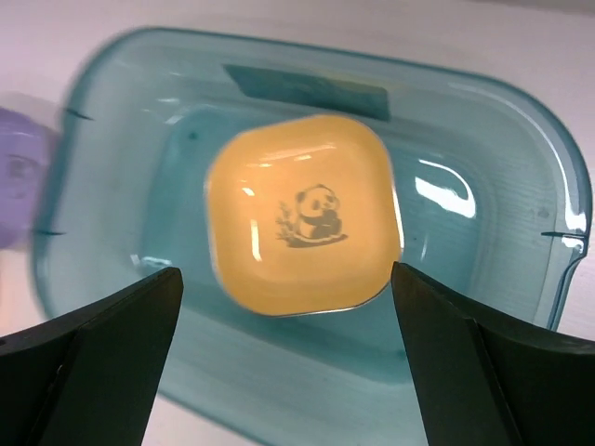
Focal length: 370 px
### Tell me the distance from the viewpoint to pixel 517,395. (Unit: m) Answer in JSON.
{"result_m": 0.064}

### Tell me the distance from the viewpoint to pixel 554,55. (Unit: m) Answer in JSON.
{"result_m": 0.267}

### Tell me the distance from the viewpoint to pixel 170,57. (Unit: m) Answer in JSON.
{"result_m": 0.279}

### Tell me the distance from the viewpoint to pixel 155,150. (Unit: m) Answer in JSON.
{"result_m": 0.353}

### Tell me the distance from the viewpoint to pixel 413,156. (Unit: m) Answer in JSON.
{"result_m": 0.292}

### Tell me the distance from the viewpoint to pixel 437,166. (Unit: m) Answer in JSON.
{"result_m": 0.287}

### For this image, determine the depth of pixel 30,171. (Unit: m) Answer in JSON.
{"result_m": 0.404}

